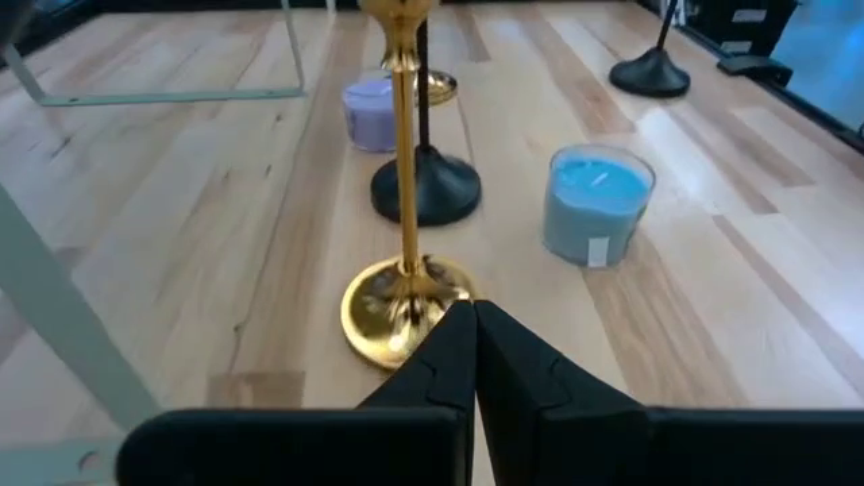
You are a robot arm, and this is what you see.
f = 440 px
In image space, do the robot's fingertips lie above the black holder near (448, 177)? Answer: No.
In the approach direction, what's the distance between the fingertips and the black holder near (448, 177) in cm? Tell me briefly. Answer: The black holder near (448, 177) is 17.0 cm ahead.
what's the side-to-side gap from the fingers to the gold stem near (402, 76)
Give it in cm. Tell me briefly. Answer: Approximately 2.0 cm to the left.
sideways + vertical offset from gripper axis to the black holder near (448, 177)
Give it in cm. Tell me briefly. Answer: Shift it 0.2 cm to the left and 0.4 cm up.
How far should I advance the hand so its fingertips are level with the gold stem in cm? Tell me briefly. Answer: About 4.7 cm, forward only.
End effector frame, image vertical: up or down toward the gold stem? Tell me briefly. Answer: Head up to aim at the gold stem.
